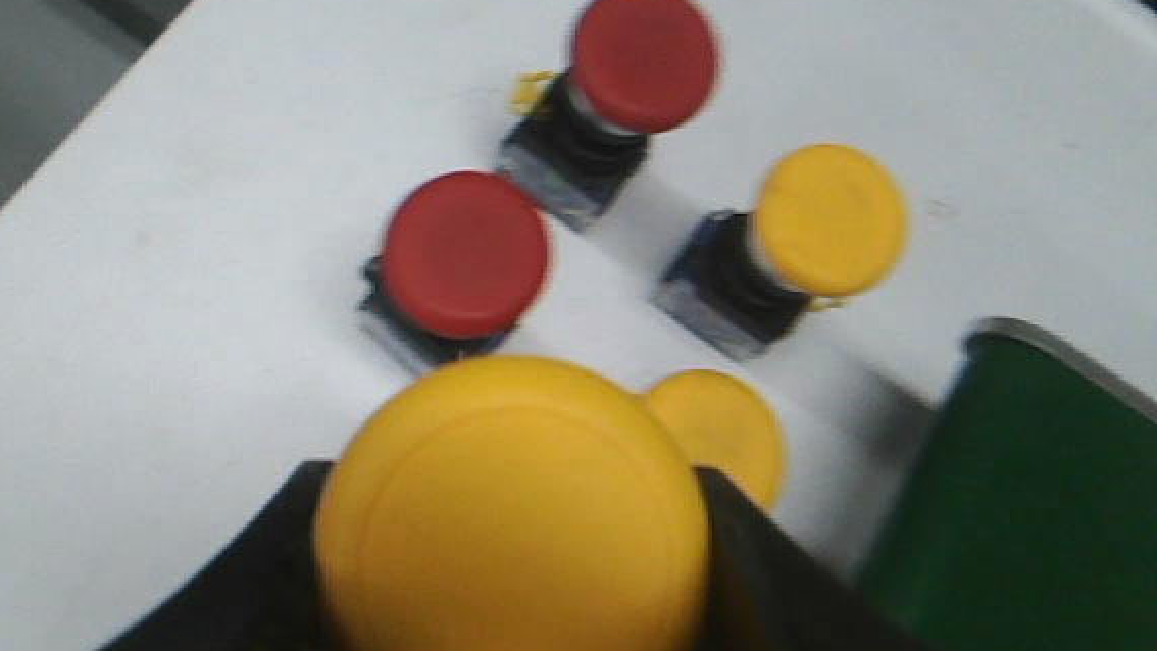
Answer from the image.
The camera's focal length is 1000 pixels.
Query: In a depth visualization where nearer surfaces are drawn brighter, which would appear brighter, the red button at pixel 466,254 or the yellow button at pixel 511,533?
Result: The yellow button
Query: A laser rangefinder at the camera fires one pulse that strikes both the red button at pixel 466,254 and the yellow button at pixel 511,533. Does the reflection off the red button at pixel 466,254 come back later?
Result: Yes
